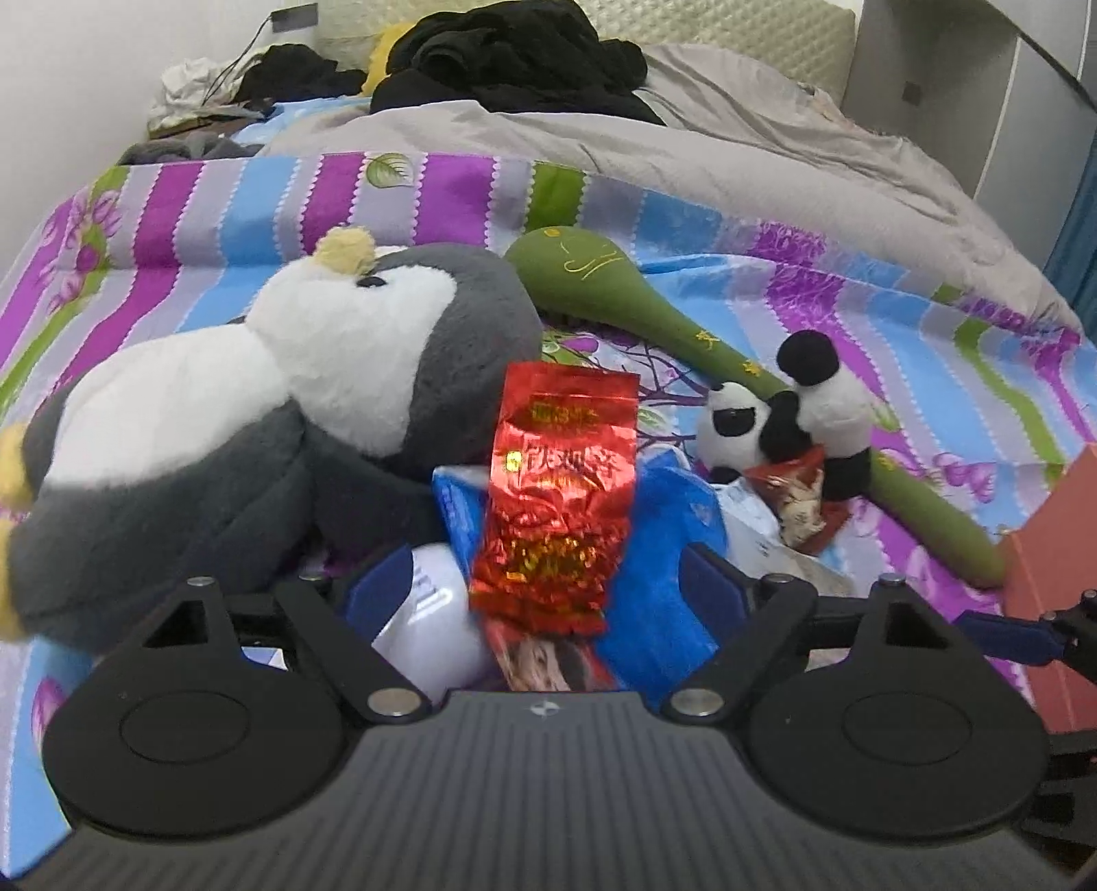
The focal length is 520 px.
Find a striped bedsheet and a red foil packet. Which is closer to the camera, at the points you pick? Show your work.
Striped bedsheet: at (288, 199), depth ~ 40.4 cm
Red foil packet: at (555, 494), depth ~ 17.2 cm
Comparison: 17.2 < 40.4
Closer: red foil packet
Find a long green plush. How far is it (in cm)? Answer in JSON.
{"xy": [617, 294], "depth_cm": 36.5}
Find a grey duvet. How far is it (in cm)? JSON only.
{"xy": [754, 158], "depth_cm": 48.0}
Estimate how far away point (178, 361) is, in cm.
17.8
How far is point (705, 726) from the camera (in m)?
0.054
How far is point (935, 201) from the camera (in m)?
0.634
